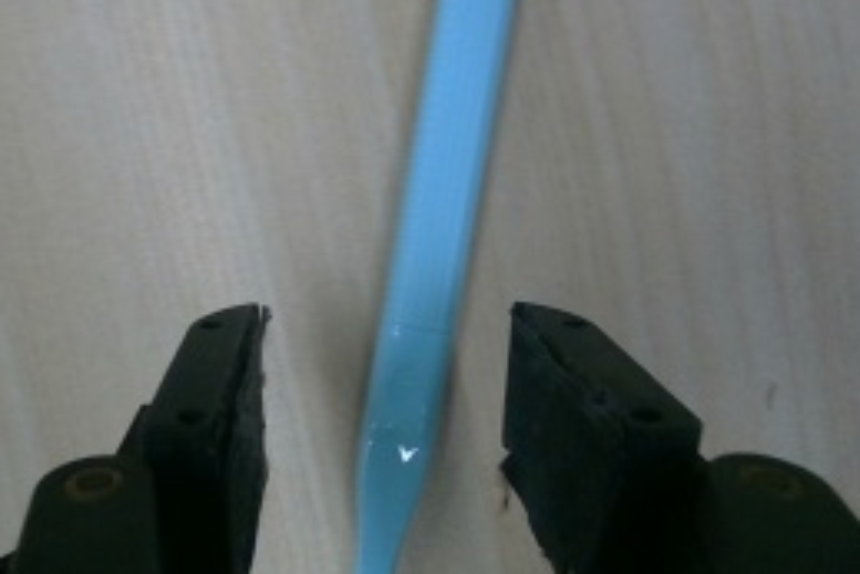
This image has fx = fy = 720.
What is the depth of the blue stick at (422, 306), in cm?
12.8
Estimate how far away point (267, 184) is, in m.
0.13
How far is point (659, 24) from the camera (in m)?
0.12
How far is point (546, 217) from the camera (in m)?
0.13
